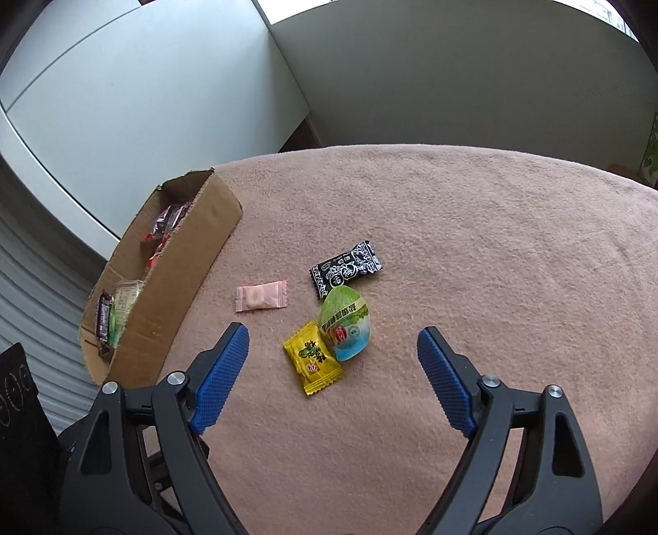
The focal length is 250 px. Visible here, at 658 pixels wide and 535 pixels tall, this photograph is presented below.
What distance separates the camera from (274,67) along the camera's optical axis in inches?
20.15

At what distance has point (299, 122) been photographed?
25.59 inches

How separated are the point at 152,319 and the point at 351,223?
19.7 cm

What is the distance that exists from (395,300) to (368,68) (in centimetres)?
60.9

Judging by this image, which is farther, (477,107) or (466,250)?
(477,107)

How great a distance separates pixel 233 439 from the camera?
5.44 inches

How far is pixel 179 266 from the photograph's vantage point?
20.5 cm

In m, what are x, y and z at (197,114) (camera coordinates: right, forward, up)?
(-0.253, 0.377, 0.278)

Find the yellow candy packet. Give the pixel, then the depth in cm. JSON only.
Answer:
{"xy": [313, 363], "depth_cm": 14.8}

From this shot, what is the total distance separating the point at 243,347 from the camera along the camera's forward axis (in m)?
0.11

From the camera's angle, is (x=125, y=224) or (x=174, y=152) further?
(x=174, y=152)

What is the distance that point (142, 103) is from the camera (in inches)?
10.72

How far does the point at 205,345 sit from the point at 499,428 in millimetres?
211

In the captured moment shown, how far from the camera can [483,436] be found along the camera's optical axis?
0.04 meters

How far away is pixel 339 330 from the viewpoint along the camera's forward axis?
14.2cm

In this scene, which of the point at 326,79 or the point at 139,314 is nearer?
the point at 139,314

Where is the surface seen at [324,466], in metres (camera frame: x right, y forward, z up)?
(-0.003, 0.113, -0.122)

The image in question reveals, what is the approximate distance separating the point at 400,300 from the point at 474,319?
0.05 metres
